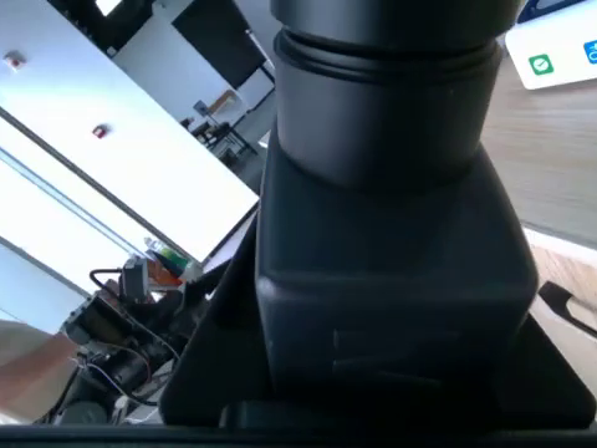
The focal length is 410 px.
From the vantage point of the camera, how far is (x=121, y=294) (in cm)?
51.9

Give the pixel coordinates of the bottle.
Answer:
(382, 249)

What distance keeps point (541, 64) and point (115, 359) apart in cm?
55.7

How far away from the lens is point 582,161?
28.9 cm

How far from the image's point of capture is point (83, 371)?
1.712 ft

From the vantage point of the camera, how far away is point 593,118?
30.8 cm

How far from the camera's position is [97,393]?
1.701 ft

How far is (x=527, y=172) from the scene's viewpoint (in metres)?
0.324

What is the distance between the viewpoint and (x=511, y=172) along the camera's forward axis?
1.116 feet

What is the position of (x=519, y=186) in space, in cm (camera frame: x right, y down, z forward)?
(18.1, -3.1, 32.1)

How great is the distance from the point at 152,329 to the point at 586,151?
49.9 centimetres

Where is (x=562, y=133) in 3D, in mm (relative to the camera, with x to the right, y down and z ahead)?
(221, -75, 323)

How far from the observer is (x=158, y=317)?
0.531 metres
